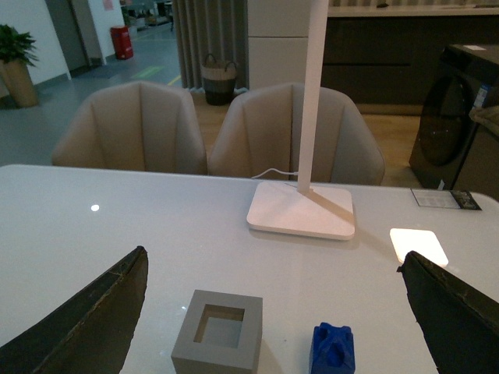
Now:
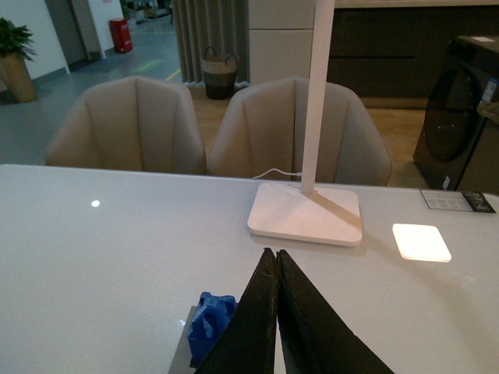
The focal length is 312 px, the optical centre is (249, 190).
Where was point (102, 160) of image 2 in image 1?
[106, 161]
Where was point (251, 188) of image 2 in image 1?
[250, 187]
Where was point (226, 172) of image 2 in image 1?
[226, 173]
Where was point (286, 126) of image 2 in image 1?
[284, 129]
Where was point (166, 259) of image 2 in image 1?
[169, 252]
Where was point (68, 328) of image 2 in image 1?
hidden
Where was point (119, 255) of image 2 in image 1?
[125, 248]
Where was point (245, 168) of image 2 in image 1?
[244, 169]
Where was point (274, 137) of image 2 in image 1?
[272, 139]
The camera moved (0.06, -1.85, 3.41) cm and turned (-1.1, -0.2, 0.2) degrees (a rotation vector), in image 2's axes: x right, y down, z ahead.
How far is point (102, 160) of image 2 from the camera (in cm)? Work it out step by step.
Same point in image 1: (106, 161)
Lens distortion: small
Corrected for the turn = (106, 161) rotated by (1.1, 0.2, -0.2) degrees = (107, 155)
Disparity in x = 107 - 102 = 5 px, too small to triangulate
Depth by eye ~ 95.7 cm
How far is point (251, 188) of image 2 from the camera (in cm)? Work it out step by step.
Same point in image 1: (250, 187)
Lens distortion: small
Corrected for the turn = (250, 187) rotated by (1.1, 0.2, -0.2) degrees = (251, 181)
Disparity in y = 181 - 188 = -7 px, too small to triangulate
Depth by eye ~ 75.6 cm
